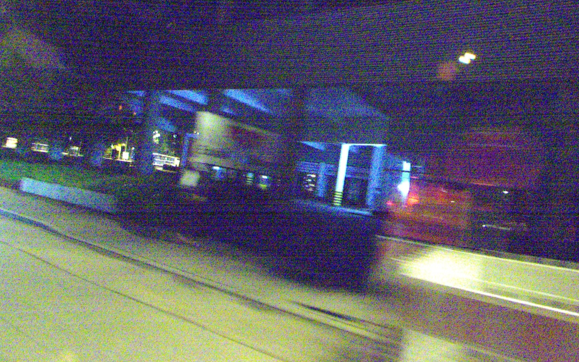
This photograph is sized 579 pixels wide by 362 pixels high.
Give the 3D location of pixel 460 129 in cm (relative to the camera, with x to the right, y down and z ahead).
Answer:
(967, -280, 2049)

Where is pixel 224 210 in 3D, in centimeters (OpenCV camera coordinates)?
(-211, 94, 1215)

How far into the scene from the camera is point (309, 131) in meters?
30.3

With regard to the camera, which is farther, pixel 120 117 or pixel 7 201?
pixel 120 117

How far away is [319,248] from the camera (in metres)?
9.22

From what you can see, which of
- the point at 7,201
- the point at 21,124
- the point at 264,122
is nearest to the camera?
the point at 7,201

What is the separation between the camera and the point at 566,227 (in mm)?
9295

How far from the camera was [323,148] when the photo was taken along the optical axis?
44619 millimetres

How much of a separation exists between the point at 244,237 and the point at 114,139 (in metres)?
9.59

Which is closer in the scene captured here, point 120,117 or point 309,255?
point 309,255

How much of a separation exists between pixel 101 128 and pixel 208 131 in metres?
6.16

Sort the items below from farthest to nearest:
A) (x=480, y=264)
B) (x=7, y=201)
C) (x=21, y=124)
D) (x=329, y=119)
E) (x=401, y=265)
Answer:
1. (x=329, y=119)
2. (x=21, y=124)
3. (x=7, y=201)
4. (x=480, y=264)
5. (x=401, y=265)

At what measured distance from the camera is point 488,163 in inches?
160

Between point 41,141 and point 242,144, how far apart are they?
11.3 meters

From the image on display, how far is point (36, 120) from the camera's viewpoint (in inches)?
559

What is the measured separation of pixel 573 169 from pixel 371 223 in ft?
29.4

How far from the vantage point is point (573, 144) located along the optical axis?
9.38 meters

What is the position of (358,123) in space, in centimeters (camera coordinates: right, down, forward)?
(523, -418, 2761)

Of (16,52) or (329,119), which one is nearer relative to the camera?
(16,52)

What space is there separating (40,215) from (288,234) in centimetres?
639

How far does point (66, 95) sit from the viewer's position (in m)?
14.4

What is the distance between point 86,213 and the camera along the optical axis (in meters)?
10.6

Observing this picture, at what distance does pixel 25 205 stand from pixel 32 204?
326 mm
